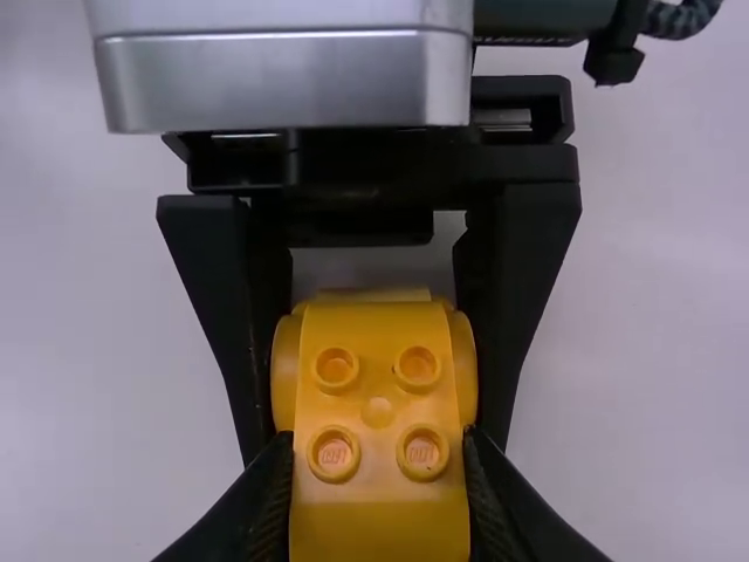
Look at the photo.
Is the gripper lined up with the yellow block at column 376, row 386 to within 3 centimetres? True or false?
True
